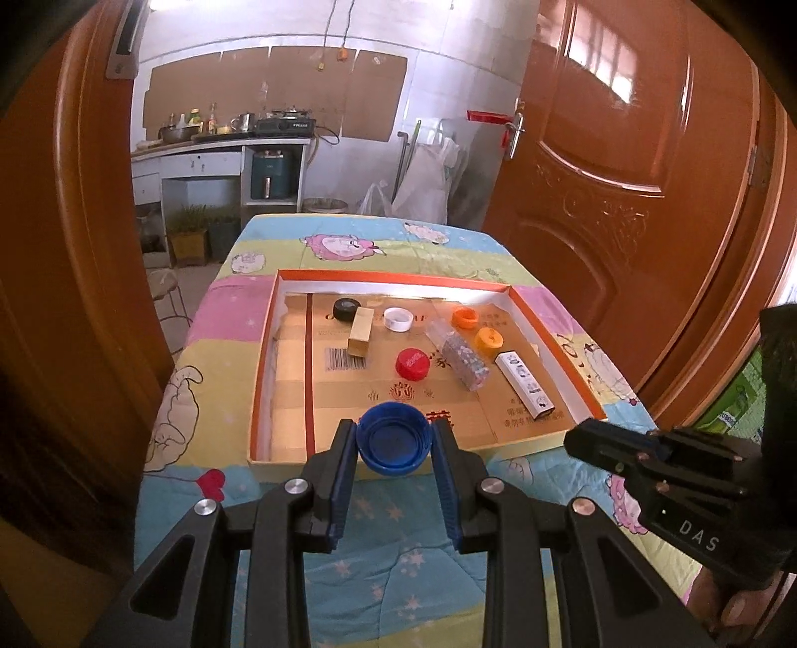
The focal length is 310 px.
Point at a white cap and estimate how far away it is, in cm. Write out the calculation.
Pixel: (398, 319)
Opposite edges: (383, 317), (413, 322)
Span in the image = sqrt((413 - 383)**2 + (322 - 317)**2) = 30 px
Physical span ~ 3.1 cm
Depth = focal length * physical span / span in the image = 310 * 3.1 / 30 = 32.0 cm
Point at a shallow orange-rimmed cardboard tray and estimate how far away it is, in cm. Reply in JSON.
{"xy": [263, 349], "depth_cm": 23.3}
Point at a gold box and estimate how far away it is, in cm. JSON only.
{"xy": [359, 331], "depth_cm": 27.1}
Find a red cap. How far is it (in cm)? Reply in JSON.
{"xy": [413, 362], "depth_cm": 26.6}
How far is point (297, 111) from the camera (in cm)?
118.1
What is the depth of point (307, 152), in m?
1.30
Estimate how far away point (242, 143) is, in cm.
111.7
